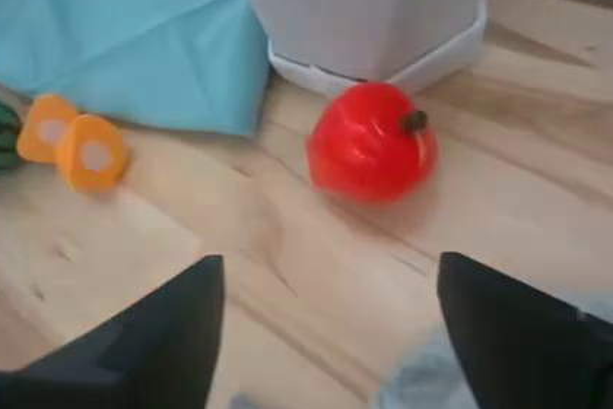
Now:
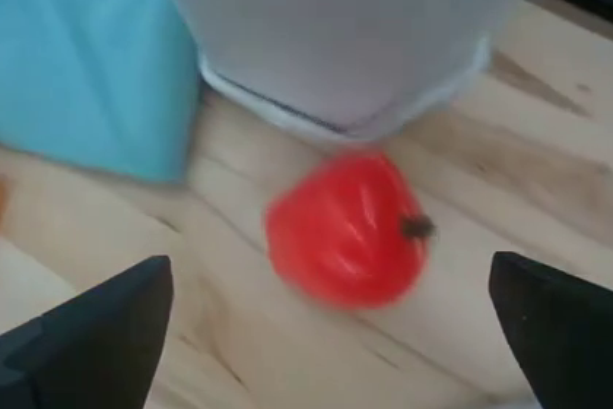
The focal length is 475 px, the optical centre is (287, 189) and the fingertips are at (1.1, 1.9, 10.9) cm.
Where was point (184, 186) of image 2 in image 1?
[255, 144]
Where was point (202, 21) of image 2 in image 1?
[268, 8]
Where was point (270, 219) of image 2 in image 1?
[308, 145]
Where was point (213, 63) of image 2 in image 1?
[276, 47]
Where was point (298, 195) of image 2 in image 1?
[324, 118]
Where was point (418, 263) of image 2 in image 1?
[421, 156]
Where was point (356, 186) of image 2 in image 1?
[365, 99]
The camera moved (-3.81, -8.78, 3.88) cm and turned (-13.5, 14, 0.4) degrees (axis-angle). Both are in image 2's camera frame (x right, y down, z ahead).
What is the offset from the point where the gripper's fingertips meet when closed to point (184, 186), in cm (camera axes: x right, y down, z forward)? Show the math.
Match in image 1: (255, 144)
Lens distortion: small
Without the rotation = (255, 144) rotated by (13.5, -14, -0.4) degrees = (128, 21)
Parallax in y = 21 - 186 = -165 px
Pixels from centre = 21 - 189 = -168 px
Depth = (focal length * move down - pixels from centre * move ahead) / parallax = (475 * (-8.78) - (-168) * 3.88) / (-165) = (-4170.5 - (-651.84)) / (-165) = -3518.66 / (-165) = 21.3 cm
Right of the camera = (x - centre x) * depth / focal length = (184 - 287) * 21.3 / 475 = -4.6 cm
Down from the camera = (y - centre y) * depth / focal length = (186 - 189) * 21.3 / 475 = -0.1 cm
Offset = (right, down, depth) - fingertips = (-4.6, -0.1, 21.3) - (1.1, 1.9, 10.9) = (-5.7, -2.0, 10.4) cm
Between the fingers? no
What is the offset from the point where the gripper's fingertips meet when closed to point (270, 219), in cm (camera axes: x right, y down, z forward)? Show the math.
Match in image 1: (308, 145)
Lens distortion: small
Without the rotation = (308, 145) rotated by (13.5, -14, -0.4) degrees = (187, 25)
Parallax in y = 25 - 219 = -194 px
Pixels from centre = 25 - 189 = -164 px
Depth = (focal length * move down - pixels from centre * move ahead) / parallax = (475 * (-8.78) - (-164) * 3.88) / (-194) = (-4170.5 - (-636.32)) / (-194) = -3534.18 / (-194) = 18.2 cm
Right of the camera = (x - centre x) * depth / focal length = (270 - 287) * 18.2 / 475 = -0.7 cm
Down from the camera = (y - centre y) * depth / focal length = (219 - 189) * 18.2 / 475 = 1.1 cm
Offset = (right, down, depth) - fingertips = (-0.7, 1.1, 18.2) - (1.1, 1.9, 10.9) = (-1.8, -0.8, 7.3) cm
Between the fingers? no
